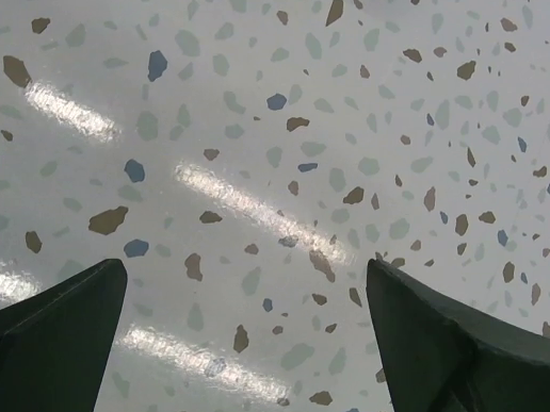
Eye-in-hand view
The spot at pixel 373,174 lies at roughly 33.6 cm from the camera.
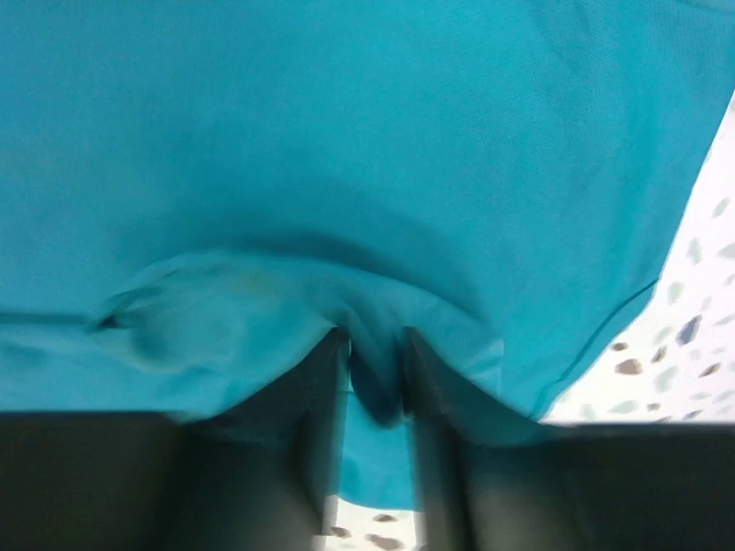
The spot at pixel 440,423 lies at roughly 7.3 cm from the camera.
